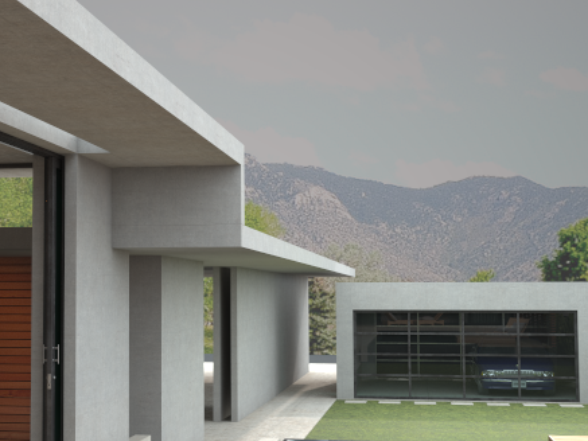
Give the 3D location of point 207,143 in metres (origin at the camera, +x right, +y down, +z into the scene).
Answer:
(-0.83, -0.74, 11.38)

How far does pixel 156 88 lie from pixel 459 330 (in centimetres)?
2069

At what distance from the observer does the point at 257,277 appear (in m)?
26.2

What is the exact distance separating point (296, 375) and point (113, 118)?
83.3ft

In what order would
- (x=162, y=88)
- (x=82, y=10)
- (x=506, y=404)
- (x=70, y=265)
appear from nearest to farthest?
1. (x=82, y=10)
2. (x=162, y=88)
3. (x=70, y=265)
4. (x=506, y=404)

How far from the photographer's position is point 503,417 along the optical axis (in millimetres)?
24661

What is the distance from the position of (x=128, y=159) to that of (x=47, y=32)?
6228mm

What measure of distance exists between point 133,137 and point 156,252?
13.7ft

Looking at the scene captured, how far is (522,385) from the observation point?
28483mm

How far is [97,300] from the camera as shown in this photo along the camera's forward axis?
12802 millimetres

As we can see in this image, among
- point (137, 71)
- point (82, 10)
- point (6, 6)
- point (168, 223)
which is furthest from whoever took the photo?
point (168, 223)

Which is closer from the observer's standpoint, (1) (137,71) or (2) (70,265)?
(1) (137,71)

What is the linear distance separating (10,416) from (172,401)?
2314 millimetres

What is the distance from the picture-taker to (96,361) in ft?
41.7

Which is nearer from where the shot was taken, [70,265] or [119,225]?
[70,265]

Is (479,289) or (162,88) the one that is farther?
(479,289)

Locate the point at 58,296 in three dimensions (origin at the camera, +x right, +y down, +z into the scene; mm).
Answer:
(-2430, 787, 12117)

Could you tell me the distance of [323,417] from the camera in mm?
24233

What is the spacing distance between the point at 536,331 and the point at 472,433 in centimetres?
750

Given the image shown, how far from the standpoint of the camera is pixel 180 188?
13379mm

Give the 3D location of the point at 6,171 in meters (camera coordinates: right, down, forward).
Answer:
(-3.39, -0.58, 13.76)

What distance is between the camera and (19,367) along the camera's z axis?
1658 cm

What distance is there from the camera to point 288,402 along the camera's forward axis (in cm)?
2747
